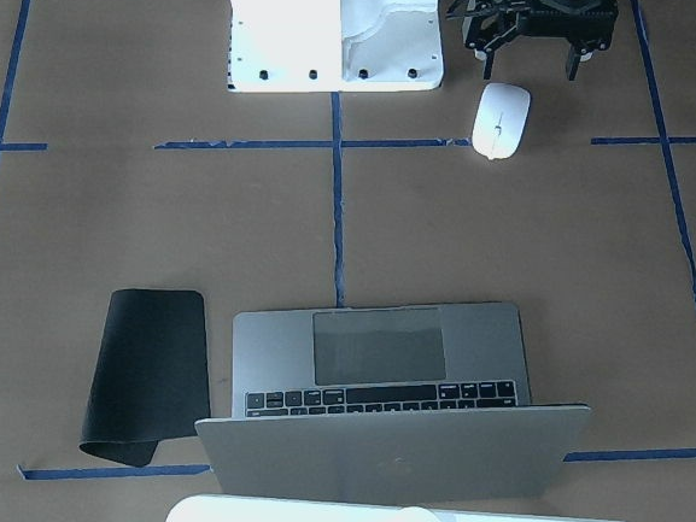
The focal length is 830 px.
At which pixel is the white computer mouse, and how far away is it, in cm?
(503, 110), 100.1 cm
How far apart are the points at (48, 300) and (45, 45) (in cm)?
36.4
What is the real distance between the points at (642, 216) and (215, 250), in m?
0.494
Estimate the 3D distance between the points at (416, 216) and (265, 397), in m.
0.280
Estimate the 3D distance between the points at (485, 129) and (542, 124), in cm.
7.7
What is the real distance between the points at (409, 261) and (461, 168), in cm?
14.5
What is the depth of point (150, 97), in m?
1.015
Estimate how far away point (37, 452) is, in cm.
82.4
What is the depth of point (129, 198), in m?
0.959
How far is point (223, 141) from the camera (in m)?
0.992
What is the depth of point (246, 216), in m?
0.957
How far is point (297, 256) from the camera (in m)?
0.931
